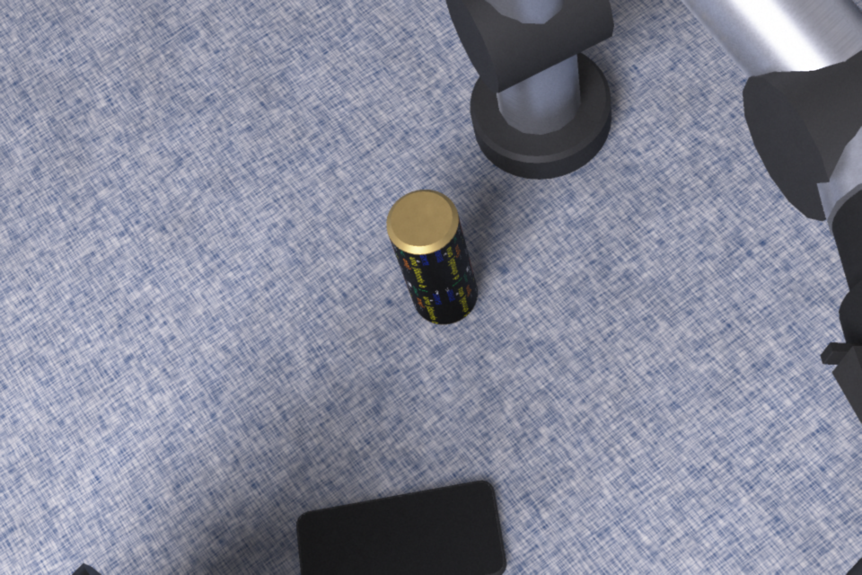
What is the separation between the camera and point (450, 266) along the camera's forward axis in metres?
1.011

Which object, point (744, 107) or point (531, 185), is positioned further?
point (531, 185)

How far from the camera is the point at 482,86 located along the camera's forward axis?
1148mm

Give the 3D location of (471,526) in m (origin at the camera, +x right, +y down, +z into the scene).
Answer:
(0.030, 0.177, 1.016)

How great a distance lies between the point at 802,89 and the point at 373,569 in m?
0.487

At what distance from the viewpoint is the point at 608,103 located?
3.696ft

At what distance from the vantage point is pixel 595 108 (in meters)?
1.124

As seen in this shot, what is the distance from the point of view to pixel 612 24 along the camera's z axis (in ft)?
3.316

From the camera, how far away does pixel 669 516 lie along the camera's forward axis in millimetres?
1007

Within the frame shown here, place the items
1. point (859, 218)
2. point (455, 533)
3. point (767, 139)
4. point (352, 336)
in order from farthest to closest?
point (352, 336), point (455, 533), point (767, 139), point (859, 218)

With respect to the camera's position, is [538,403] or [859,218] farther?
[538,403]

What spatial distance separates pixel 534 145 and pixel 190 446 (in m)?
0.367

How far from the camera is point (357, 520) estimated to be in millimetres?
1030

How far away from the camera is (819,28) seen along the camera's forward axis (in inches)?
28.64

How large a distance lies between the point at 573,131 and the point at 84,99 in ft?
1.481

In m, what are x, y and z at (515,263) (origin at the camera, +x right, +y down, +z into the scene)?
(0.069, -0.019, 1.113)

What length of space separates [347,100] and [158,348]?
10.75 inches
